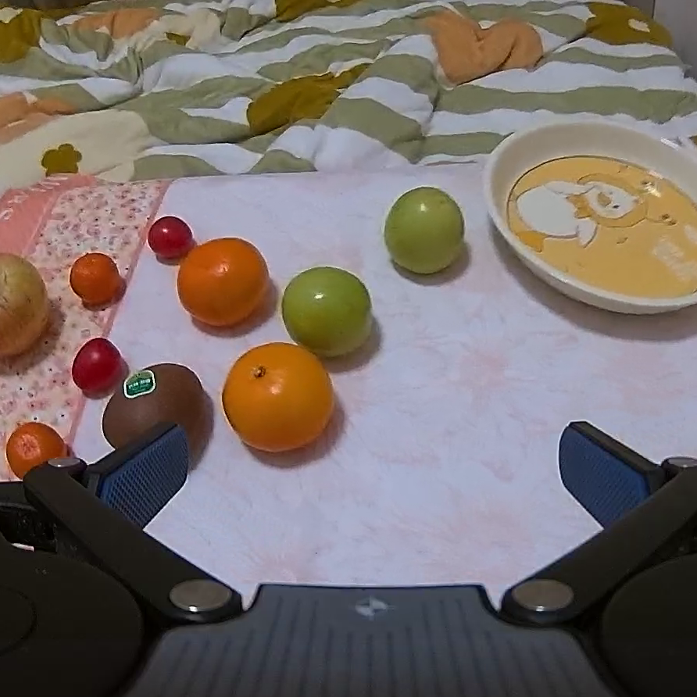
Operator: When shrinking the frame from the left edge only, which survives the crop longest, the kiwi or the large orange @ 276,394?
(A) the large orange
(B) the kiwi
Robot: A
Operator: Dragging a cursor across the photo from the left edge to the right edge, which would it pass first, the kiwi or the large orange @ 276,394?
(A) the large orange
(B) the kiwi
Robot: B
